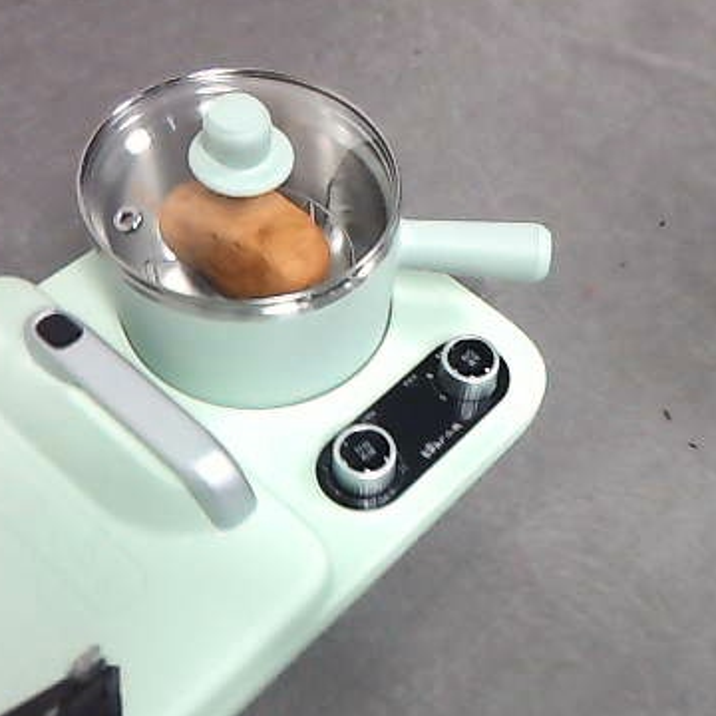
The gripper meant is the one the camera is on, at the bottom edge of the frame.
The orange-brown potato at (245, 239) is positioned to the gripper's left.
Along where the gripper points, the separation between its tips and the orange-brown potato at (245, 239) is 35 centimeters.
